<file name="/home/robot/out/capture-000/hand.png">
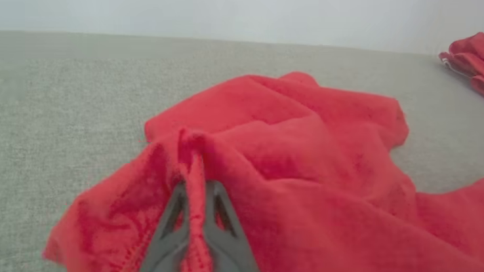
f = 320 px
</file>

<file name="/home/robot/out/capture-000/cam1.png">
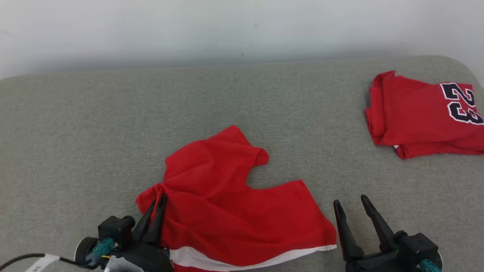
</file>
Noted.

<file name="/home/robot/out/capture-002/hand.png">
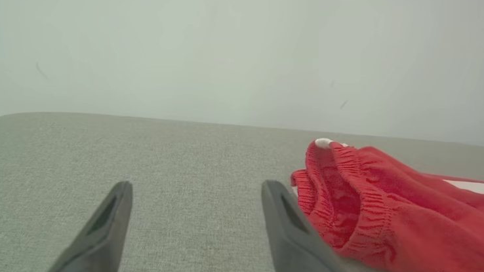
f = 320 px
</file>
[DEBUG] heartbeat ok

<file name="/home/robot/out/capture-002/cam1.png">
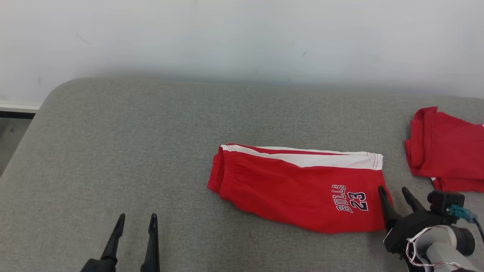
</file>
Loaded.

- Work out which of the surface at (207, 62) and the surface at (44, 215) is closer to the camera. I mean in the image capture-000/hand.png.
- The surface at (44, 215)
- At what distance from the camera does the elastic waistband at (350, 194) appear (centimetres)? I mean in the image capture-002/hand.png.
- 25cm
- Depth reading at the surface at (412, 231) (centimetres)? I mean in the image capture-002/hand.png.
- 22cm
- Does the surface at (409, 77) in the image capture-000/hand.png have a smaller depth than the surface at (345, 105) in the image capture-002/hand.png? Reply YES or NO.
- YES
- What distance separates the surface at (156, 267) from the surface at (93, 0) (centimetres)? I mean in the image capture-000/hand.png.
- 48cm
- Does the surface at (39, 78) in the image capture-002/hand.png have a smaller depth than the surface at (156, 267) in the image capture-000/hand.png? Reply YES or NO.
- NO
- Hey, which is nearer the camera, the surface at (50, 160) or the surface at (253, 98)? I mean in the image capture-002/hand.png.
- The surface at (50, 160)
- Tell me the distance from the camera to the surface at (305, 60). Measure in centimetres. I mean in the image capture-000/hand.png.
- 37cm
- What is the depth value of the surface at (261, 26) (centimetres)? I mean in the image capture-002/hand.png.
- 60cm
